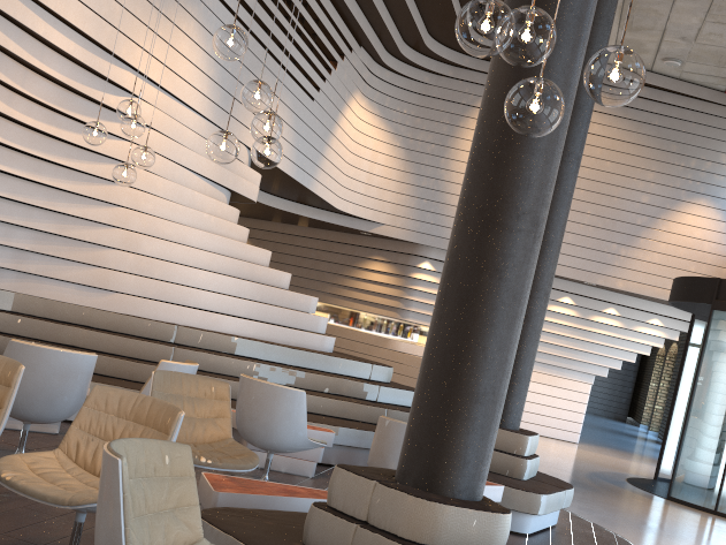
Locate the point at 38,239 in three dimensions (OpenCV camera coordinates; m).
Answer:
(-2.65, -0.27, 8.20)

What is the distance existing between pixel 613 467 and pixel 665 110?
578 cm

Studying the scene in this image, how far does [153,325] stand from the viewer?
882 centimetres

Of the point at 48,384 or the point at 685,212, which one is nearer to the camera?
the point at 48,384

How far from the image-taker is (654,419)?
27.5 metres

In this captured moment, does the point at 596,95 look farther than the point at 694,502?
No

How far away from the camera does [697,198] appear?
16.6 m

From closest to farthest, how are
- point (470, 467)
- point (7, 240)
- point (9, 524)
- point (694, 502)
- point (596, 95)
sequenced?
1. point (596, 95)
2. point (470, 467)
3. point (9, 524)
4. point (7, 240)
5. point (694, 502)

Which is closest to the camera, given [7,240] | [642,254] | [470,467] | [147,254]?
[470,467]

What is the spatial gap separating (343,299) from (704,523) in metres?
8.37

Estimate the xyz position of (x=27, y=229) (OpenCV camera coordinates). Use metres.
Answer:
(-2.71, -0.34, 8.13)

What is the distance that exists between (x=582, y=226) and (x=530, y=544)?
9.81 metres

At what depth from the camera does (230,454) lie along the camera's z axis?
5957 mm

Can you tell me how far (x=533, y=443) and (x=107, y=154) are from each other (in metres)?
4.21

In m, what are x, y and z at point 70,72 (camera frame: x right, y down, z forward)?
(-2.16, -1.47, 7.49)

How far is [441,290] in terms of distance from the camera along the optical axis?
4.24 meters

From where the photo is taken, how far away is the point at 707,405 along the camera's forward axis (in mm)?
12302

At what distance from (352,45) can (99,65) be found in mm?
7331

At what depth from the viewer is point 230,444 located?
610 centimetres

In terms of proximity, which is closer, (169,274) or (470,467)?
(470,467)

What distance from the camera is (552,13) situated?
416 centimetres

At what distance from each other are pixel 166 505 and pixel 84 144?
16.9 feet

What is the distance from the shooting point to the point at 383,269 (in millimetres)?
17215
